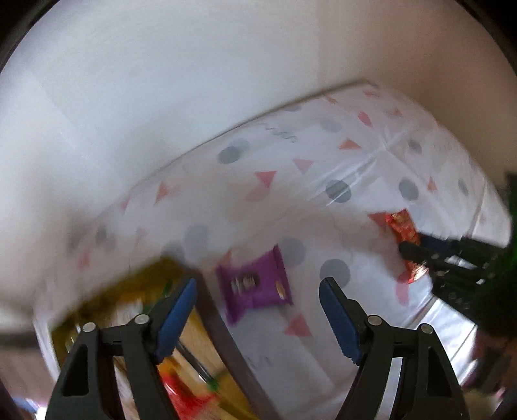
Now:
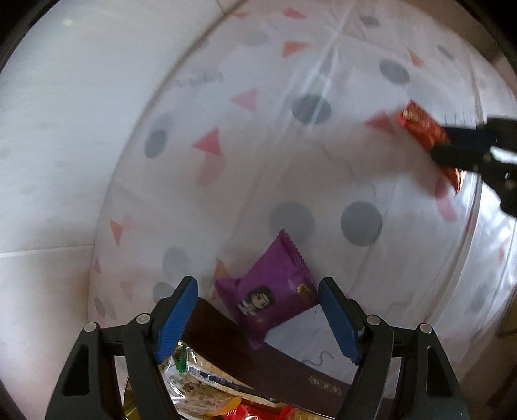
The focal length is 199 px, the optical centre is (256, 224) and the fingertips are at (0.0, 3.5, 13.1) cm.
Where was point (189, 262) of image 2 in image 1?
[208, 240]
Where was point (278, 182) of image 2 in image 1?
[295, 223]
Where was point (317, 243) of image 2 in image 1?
[299, 272]
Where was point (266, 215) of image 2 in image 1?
[277, 238]
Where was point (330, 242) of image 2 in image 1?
[308, 276]
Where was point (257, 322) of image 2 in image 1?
[240, 300]
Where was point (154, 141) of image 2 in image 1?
[229, 153]
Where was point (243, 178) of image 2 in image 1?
[275, 209]
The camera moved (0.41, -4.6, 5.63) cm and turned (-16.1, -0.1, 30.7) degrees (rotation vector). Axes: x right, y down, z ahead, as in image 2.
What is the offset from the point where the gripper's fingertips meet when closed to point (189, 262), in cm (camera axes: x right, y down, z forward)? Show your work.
Match in image 1: (208, 240)
Lens distortion: small
Without the rotation = (208, 240) rotated by (16.1, 0.1, -30.7) degrees = (209, 209)
Parallax in y = 209 − 262 = -53 px
Pixels from centre = 209 − 224 = -15 px
Depth = (focal length × move down − pixels from centre × move ahead) / parallax = (199 × (-4.6) − (-15) × 5.63) / (-53) = (-915.4 − (-84.45)) / (-53) = -830.95 / (-53) = 15.7 cm
Right of the camera ≈ -5.6 cm
Down from the camera ≈ 3.1 cm
Offset = (right, down, depth) − fingertips = (-5.6, 3.1, 15.7) − (0.0, 3.5, 13.1) = (-5.6, -0.4, 2.6) cm
Would closing now pinch that exact spot? no
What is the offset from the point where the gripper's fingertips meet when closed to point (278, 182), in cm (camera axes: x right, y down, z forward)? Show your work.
Match in image 1: (295, 223)
Lens distortion: small
Without the rotation = (295, 223) rotated by (16.1, 0.1, -30.7) degrees = (276, 147)
Parallax in y = 147 − 182 = -35 px
Pixels from centre = 147 − 224 = -77 px
Depth = (focal length × move down − pixels from centre × move ahead) / parallax = (199 × (-4.6) − (-77) × 5.63) / (-35) = (-915.4 − (-433.51)) / (-35) = -481.89 / (-35) = 13.8 cm
Right of the camera = (x − centre x) × depth / focal length = (278 − 256) × 13.8 / 199 = 1.5 cm
Down from the camera = (y − centre y) × depth / focal length = (182 − 224) × 13.8 / 199 = -2.9 cm
Offset = (right, down, depth) − fingertips = (1.5, -2.9, 13.8) − (0.0, 3.5, 13.1) = (1.5, -6.4, 0.7) cm
Would closing now pinch that exact spot? no
